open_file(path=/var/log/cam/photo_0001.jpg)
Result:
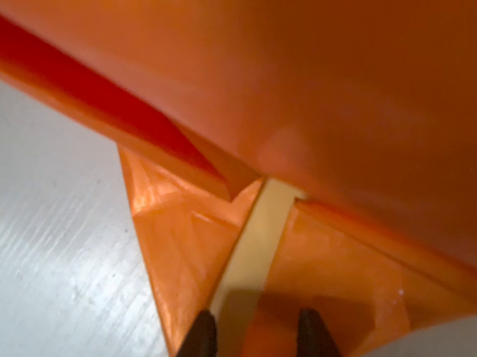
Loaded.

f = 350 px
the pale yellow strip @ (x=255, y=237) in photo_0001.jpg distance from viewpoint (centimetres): 10.2
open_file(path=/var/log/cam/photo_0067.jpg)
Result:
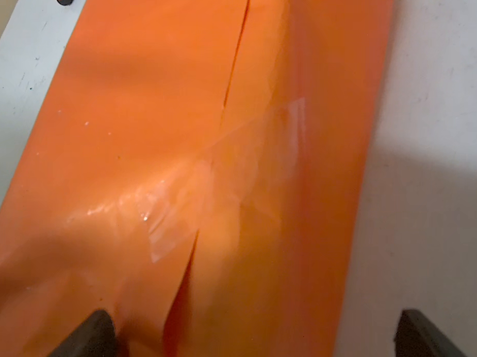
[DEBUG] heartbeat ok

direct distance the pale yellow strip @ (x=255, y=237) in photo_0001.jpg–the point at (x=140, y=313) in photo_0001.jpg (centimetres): 4.1
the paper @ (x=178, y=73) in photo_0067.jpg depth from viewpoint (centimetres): 11.6
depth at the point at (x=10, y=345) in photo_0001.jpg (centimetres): 11.4
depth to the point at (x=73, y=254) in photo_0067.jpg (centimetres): 12.2
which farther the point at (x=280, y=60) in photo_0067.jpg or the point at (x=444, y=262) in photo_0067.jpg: point at (x=444, y=262) in photo_0067.jpg
